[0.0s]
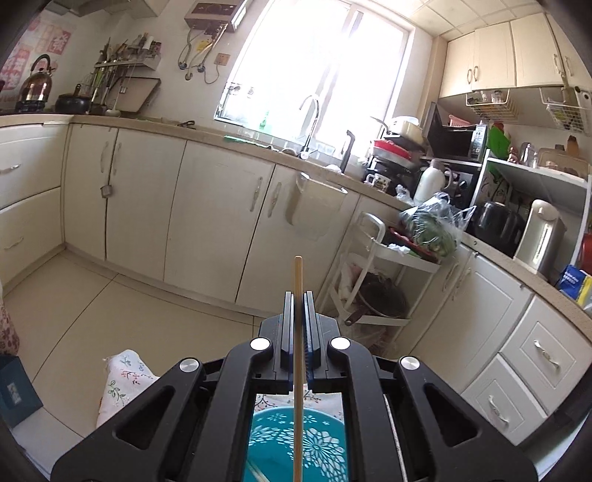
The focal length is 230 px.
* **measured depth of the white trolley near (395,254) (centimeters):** 72
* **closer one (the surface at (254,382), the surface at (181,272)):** surface at (254,382)
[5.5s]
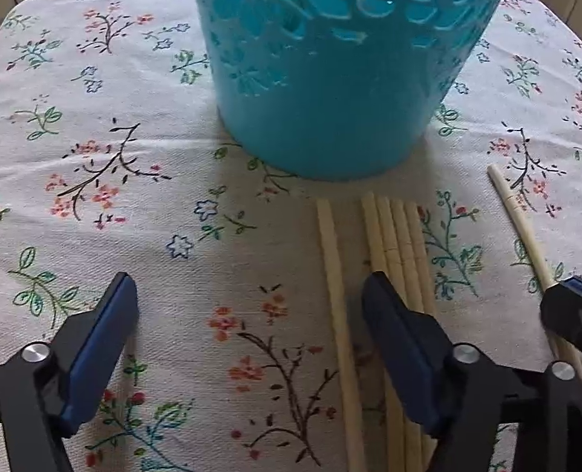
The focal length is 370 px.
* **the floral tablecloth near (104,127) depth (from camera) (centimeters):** 15
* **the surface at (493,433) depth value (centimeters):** 6
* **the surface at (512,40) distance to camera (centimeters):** 21
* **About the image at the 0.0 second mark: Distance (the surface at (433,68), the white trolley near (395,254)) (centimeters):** 153
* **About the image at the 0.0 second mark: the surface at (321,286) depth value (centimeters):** 105
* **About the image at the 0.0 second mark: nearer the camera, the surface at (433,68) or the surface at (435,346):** surface at (435,346)
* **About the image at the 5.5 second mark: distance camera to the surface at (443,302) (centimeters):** 13
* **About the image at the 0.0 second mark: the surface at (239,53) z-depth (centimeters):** 104
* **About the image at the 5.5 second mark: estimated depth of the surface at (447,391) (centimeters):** 7
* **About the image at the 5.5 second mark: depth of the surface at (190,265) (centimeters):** 13
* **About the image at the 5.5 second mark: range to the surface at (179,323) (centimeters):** 12
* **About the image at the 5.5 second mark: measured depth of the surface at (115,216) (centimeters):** 13
